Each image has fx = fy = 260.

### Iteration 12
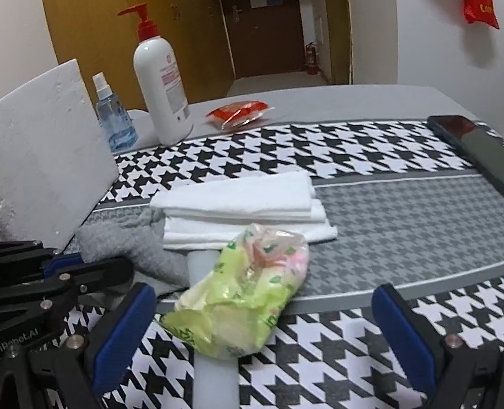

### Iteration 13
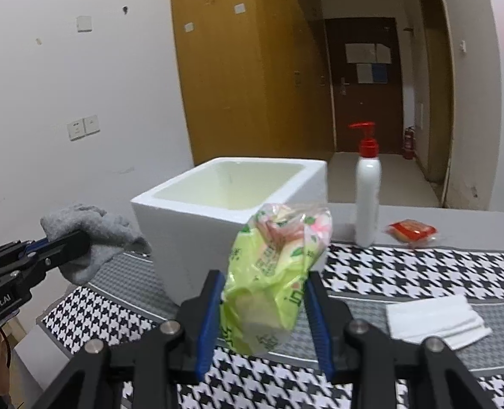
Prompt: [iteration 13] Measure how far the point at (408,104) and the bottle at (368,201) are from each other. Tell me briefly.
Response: Estimated: 3627 millimetres.

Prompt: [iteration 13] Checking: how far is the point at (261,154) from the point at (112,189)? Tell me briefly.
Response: approx 865 millimetres

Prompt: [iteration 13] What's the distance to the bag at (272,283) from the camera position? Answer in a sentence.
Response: The camera is 94 millimetres from the bag at (272,283).

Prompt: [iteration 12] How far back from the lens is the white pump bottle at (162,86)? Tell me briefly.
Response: Looks like 286 millimetres.

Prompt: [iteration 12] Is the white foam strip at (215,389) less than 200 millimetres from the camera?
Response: yep

